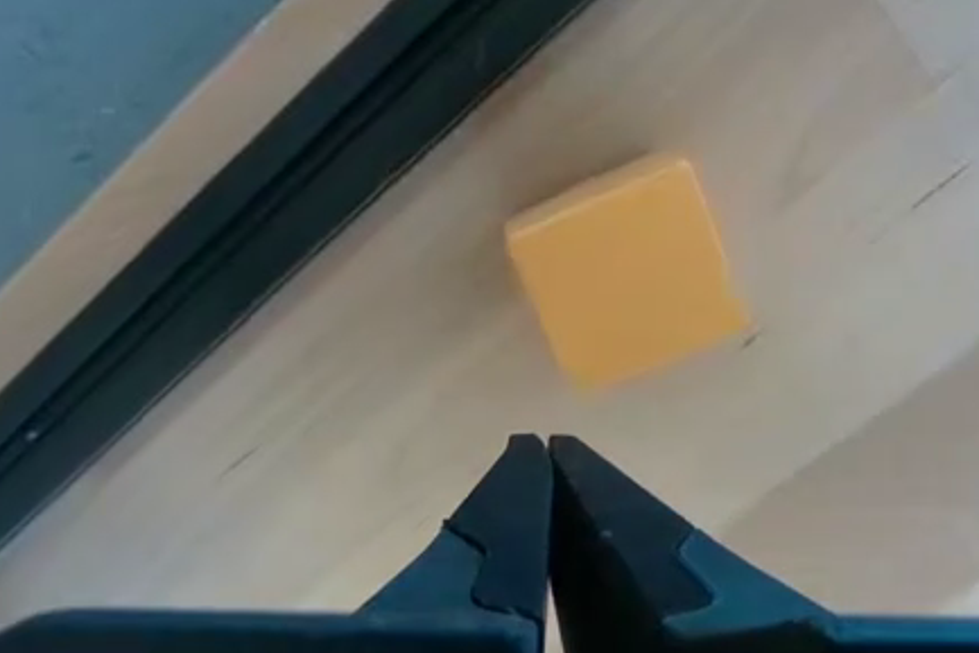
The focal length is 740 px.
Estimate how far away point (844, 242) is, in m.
0.14
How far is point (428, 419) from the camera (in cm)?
15.5
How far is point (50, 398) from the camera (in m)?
0.14
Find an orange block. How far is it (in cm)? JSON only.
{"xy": [625, 270], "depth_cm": 11.7}
